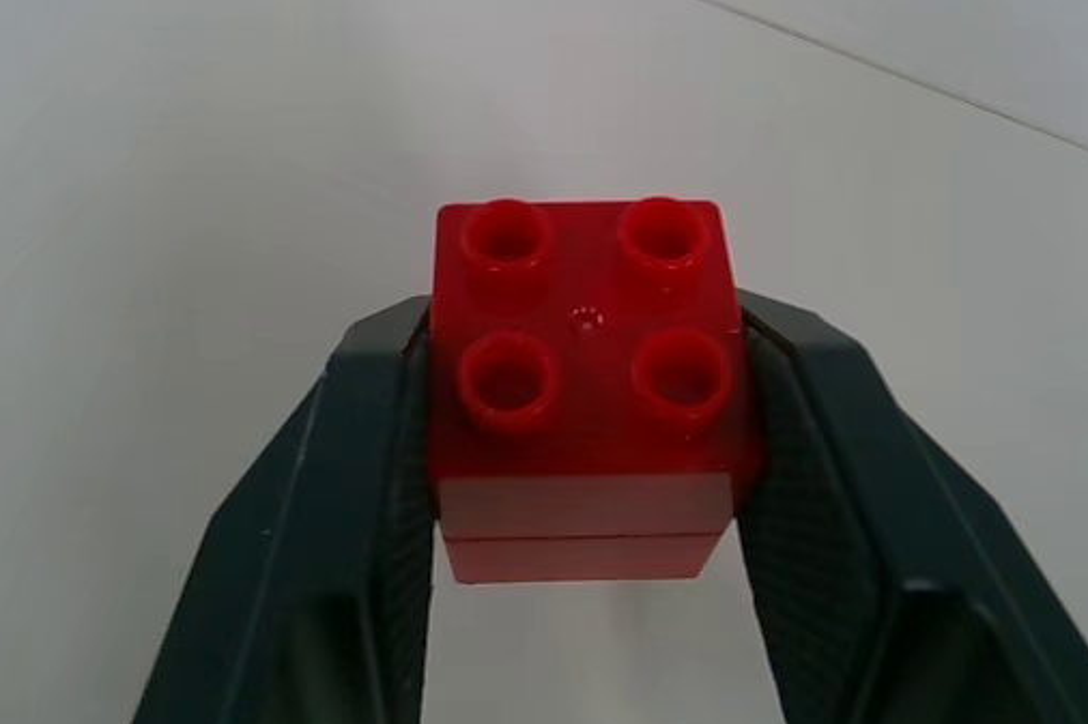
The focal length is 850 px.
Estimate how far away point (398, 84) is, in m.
0.189
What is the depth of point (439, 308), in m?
0.083
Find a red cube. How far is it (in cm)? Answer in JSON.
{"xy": [588, 385], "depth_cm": 7.8}
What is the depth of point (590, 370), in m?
0.079
